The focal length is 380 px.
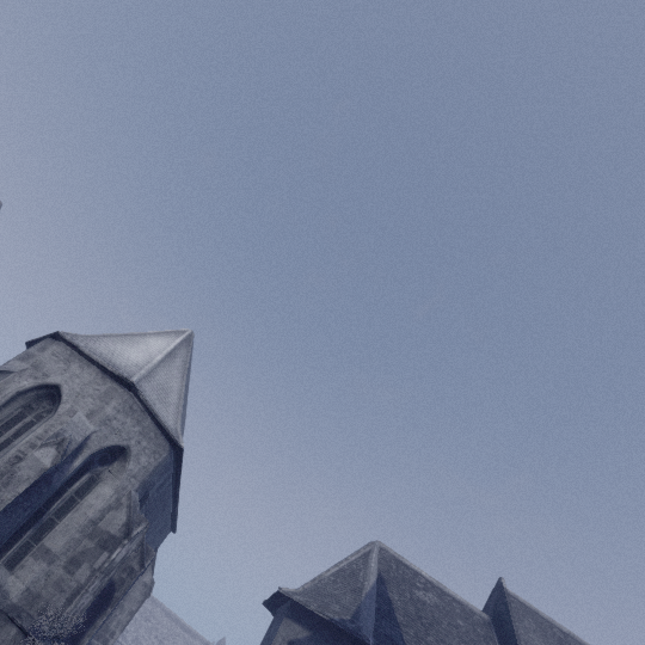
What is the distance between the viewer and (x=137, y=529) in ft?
32.6

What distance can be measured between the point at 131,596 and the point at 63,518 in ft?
34.2

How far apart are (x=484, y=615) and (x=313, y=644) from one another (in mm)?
9180

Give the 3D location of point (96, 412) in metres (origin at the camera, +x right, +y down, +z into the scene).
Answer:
(-6.37, 2.56, 10.24)

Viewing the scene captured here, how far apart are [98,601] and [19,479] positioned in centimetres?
595

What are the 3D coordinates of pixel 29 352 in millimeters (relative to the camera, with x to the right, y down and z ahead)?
(-8705, 939, 10719)

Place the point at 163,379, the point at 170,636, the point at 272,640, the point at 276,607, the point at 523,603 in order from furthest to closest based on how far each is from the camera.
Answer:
the point at 170,636 > the point at 523,603 > the point at 276,607 > the point at 272,640 > the point at 163,379

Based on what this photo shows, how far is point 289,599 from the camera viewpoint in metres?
15.0

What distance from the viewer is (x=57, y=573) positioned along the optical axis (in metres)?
9.03

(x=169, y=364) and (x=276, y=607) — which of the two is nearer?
(x=169, y=364)

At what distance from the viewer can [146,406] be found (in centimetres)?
1127

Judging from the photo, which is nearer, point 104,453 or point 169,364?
point 104,453

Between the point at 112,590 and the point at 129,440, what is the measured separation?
494cm

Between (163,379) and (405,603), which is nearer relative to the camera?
(163,379)

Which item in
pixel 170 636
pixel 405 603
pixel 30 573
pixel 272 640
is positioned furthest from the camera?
pixel 170 636

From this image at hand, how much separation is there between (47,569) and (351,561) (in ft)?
40.0

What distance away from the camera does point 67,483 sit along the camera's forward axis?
9.80 m

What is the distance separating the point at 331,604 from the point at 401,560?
5.23 meters

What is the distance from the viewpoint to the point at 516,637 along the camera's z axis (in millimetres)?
15849

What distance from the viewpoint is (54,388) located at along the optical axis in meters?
10.3

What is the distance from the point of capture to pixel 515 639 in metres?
15.8

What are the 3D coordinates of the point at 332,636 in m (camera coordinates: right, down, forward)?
(0.28, 11.11, 13.31)

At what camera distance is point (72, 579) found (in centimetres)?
892
